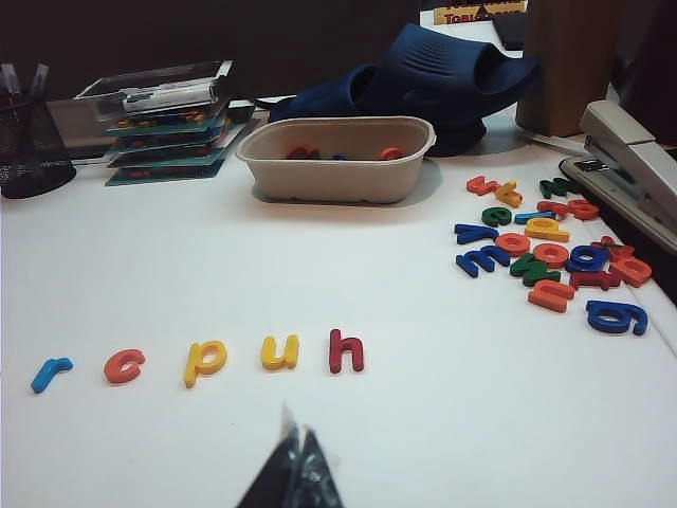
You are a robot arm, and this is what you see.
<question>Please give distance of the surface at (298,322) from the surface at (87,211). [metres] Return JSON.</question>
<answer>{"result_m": 0.308}</answer>
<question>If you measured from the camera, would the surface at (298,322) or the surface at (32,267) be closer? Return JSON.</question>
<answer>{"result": "surface at (298,322)"}</answer>
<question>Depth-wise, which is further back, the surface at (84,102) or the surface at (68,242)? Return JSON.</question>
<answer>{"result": "surface at (84,102)"}</answer>
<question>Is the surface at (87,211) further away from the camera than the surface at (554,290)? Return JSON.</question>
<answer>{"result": true}</answer>
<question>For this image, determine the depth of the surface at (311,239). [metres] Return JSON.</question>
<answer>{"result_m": 0.409}</answer>
